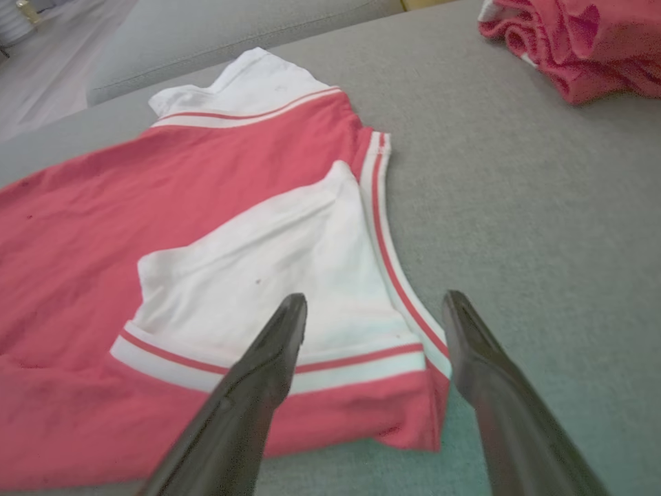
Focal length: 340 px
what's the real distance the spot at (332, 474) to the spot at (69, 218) In the real scene, the spot at (332, 474) and the spot at (69, 218) are separated by 265 millimeters, point to point.
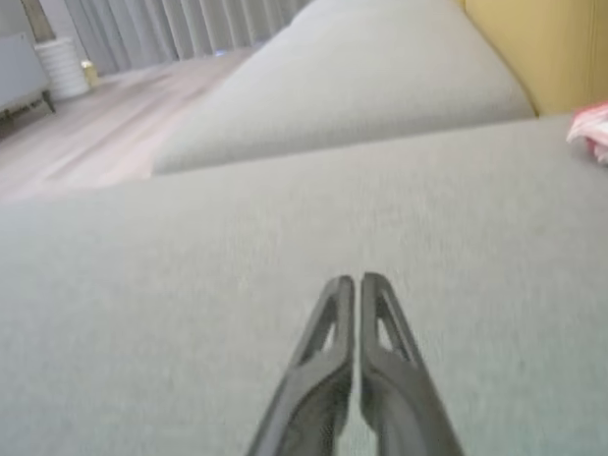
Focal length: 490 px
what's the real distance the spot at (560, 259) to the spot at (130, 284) In the real scene, the spot at (560, 259) and the spot at (130, 284) are separated by 256 millimeters, point to point.
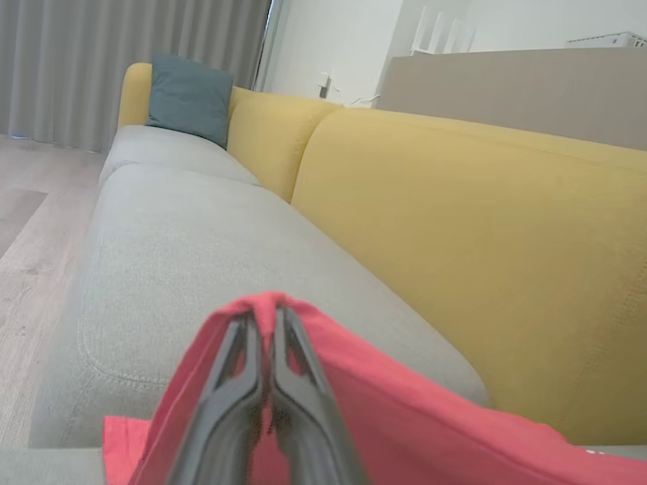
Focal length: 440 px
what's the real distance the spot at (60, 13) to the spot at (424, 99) In the real scene, the spot at (60, 13) and the spot at (424, 99) are separated by 2693 millimeters, point to point.
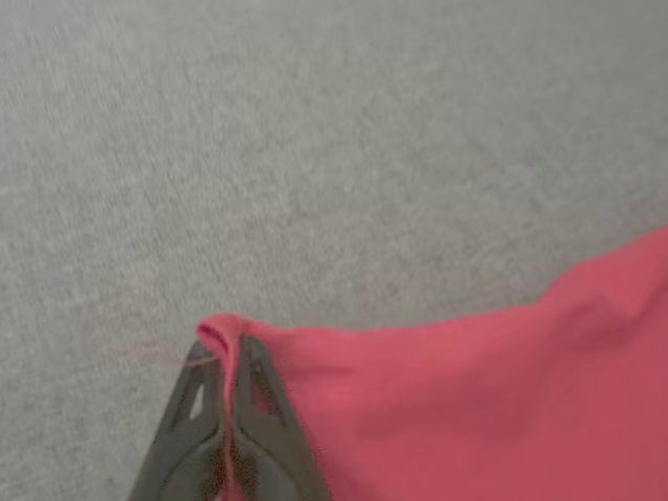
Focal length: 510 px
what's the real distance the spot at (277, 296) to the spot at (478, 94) In the real scene, the spot at (277, 296) and the spot at (478, 94) are separated by 99 millimeters, point to point.
